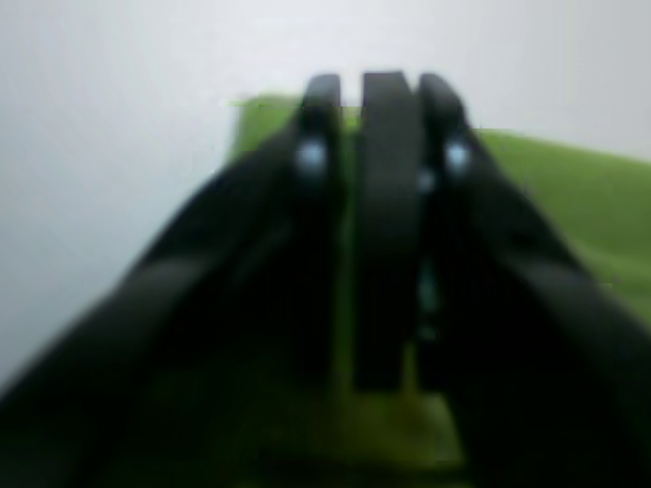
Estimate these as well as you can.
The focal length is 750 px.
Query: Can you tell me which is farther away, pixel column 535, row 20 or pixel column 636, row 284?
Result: pixel column 535, row 20
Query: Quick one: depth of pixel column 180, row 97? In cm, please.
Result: 17.6
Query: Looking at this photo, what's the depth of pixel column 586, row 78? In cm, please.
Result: 17.7
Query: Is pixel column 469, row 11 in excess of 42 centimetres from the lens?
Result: nope
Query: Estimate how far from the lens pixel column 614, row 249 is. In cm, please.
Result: 15.8
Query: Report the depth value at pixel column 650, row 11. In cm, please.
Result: 18.2
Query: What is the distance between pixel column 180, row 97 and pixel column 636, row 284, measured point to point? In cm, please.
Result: 11.0
